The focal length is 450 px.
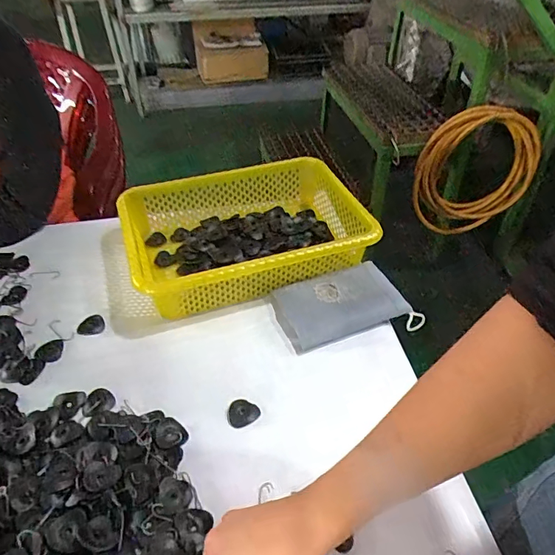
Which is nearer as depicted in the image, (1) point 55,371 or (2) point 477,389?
(2) point 477,389

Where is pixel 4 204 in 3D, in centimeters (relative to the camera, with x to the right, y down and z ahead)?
(-49.4, -13.3, 81.3)

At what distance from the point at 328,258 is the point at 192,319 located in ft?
0.690

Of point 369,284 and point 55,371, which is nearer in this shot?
point 55,371

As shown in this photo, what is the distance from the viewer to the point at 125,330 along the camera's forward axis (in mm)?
618

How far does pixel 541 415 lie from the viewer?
11.26 inches

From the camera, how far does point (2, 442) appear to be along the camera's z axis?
0.488m

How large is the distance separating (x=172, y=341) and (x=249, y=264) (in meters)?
0.148

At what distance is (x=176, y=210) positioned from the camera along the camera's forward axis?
0.766 meters

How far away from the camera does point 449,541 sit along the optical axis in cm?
42.0

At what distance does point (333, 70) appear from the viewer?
2039 millimetres

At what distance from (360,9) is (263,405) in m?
2.558

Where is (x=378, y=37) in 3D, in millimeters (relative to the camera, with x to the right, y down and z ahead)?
(485, -1156, 2162)

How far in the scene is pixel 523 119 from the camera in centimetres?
124.1

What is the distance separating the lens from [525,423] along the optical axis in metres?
0.288

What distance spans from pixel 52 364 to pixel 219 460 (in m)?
0.259

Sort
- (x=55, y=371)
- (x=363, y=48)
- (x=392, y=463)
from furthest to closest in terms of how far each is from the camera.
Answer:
(x=363, y=48) > (x=55, y=371) > (x=392, y=463)

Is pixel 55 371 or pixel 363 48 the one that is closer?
pixel 55 371

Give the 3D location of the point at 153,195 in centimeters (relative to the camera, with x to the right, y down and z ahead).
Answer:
(-20.2, -13.5, 73.6)

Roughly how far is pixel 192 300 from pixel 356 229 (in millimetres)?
276

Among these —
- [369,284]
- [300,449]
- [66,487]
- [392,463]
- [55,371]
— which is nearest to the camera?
[392,463]

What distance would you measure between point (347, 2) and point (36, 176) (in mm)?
2048

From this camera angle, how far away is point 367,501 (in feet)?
0.938
